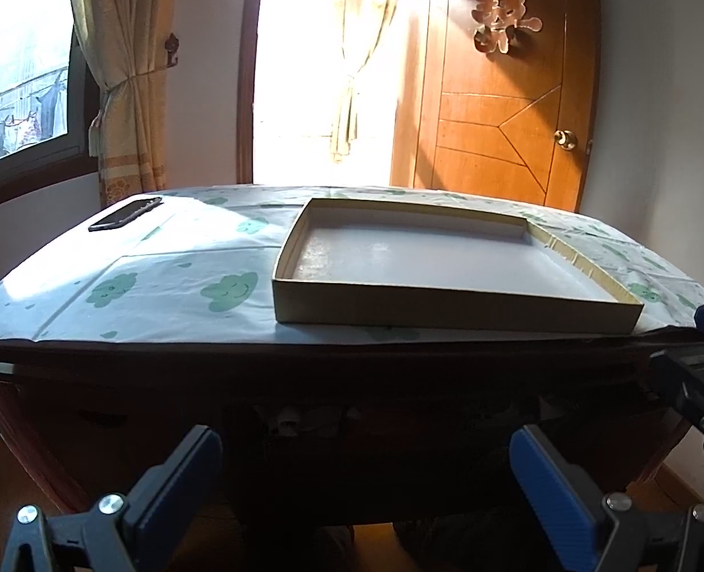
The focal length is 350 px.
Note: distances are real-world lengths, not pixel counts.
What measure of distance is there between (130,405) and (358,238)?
27.1cm

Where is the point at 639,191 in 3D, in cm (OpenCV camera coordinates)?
(82.1, -31.0, 73.2)

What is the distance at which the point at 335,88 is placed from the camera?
2641mm

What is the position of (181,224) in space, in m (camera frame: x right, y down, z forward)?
(-0.227, -0.088, 0.425)

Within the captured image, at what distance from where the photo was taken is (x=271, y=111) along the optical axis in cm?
264.4

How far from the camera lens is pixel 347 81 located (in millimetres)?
2622

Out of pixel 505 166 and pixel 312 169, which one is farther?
pixel 312 169

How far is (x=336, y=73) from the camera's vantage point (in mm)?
2579

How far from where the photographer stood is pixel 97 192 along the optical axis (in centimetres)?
89.7

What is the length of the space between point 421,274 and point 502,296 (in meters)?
0.094

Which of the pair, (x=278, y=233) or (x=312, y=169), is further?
(x=312, y=169)

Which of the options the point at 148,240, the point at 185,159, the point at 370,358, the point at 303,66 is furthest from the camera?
the point at 303,66

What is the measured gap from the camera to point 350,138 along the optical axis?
2.825 meters

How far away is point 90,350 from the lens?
0.604ft

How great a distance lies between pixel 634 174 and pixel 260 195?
100.0 centimetres

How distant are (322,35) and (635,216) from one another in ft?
8.974

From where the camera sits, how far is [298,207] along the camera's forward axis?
1.631ft

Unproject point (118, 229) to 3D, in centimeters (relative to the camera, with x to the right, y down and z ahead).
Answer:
(-33.6, -9.1, 42.0)

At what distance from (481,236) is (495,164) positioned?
84.9cm

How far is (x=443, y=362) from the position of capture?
0.673 ft

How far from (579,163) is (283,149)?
2.440 meters

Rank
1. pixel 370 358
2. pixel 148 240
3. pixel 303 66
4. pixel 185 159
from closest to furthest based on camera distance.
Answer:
pixel 370 358
pixel 148 240
pixel 185 159
pixel 303 66
